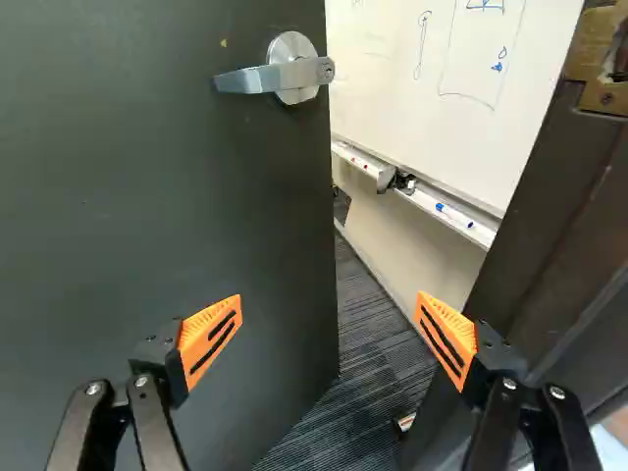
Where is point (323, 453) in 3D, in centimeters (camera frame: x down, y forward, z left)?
(68.5, 76.0, -0.3)

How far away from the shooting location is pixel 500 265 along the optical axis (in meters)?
0.23

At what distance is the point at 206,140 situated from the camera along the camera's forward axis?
0.964ft

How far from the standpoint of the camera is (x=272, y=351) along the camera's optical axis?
57.3cm

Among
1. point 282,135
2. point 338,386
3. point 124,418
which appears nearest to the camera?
point 124,418

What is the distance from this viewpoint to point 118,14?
7.83 inches

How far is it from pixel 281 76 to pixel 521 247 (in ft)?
0.98

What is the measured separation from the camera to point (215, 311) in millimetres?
155

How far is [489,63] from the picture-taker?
1.557ft

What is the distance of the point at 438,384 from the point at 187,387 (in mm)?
400

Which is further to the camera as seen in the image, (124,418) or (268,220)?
(268,220)

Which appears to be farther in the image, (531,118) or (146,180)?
(531,118)

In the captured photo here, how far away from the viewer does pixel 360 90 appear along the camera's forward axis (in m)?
0.94

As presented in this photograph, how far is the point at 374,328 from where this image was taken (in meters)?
1.13

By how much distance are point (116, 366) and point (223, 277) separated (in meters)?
0.19

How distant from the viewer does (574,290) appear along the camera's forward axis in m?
0.17

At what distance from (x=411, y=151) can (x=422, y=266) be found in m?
0.48

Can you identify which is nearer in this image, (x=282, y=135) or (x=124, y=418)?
(x=124, y=418)

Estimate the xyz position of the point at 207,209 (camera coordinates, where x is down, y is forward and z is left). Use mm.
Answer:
(-52, 330, 162)

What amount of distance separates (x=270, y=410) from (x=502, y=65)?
3.293 feet

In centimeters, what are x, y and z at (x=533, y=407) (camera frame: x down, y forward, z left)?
(7.1, 9.8, -9.2)

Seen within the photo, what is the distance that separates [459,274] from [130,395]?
90.2 cm

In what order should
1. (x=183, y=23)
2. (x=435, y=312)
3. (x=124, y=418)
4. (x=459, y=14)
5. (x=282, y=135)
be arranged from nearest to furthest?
(x=124, y=418), (x=435, y=312), (x=183, y=23), (x=282, y=135), (x=459, y=14)
